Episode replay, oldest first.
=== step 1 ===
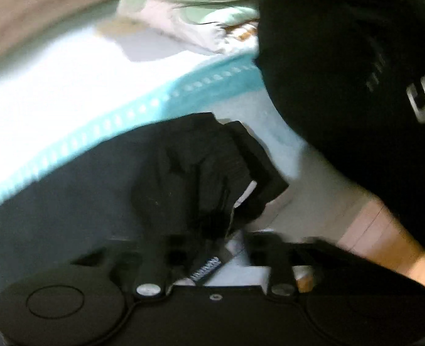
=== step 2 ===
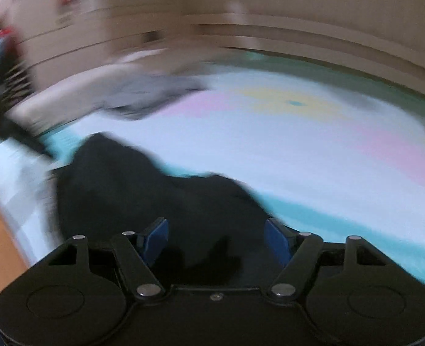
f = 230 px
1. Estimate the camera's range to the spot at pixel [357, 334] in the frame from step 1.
1.4 inches.
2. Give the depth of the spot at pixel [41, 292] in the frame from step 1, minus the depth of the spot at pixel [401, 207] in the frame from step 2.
-10.6 inches.
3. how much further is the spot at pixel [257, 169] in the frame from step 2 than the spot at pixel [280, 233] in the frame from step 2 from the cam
11.9 inches.
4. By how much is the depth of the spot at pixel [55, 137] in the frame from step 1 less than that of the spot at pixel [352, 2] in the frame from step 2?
19.7 inches.
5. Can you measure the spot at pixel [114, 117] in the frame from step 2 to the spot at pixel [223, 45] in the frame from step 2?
38.1 inches.
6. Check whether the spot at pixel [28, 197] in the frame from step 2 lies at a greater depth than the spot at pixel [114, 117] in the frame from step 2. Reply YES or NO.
NO.
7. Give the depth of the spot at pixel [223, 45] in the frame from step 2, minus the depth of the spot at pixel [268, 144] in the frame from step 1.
39.9 inches.
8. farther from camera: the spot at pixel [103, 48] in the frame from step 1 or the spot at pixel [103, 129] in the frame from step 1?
The spot at pixel [103, 48] in the frame from step 1.
